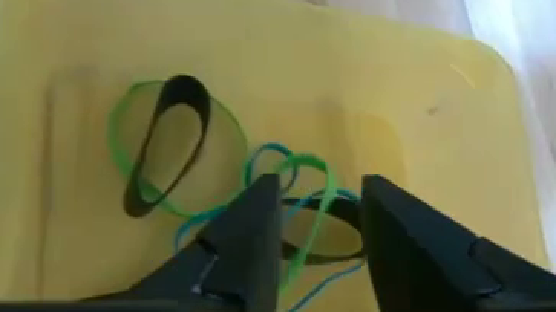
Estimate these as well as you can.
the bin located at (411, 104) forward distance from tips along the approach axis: 12.6cm
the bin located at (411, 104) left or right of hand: Right
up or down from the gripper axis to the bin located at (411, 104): Down
